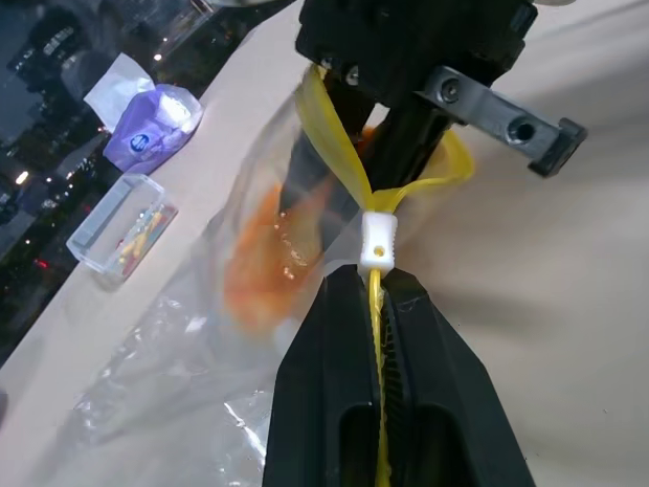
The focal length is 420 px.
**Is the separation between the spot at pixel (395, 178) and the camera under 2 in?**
no

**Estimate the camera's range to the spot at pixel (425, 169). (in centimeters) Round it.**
It's 15 cm away.

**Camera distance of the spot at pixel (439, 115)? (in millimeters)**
116 mm from the camera.

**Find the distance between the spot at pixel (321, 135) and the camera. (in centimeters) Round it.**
The depth is 12 cm.

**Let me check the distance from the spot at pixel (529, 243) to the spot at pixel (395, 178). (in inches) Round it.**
The distance is about 2 in.

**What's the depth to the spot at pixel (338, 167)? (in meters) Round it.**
The depth is 0.12 m.

